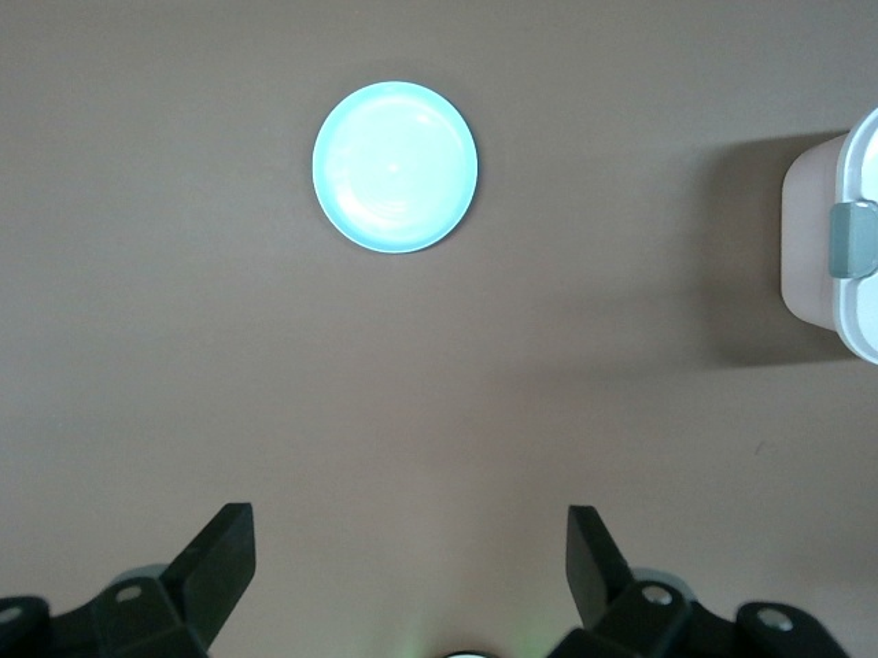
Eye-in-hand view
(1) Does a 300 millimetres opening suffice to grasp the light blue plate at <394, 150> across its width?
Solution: Yes.
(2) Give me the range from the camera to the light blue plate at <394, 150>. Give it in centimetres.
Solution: 59.8 centimetres.
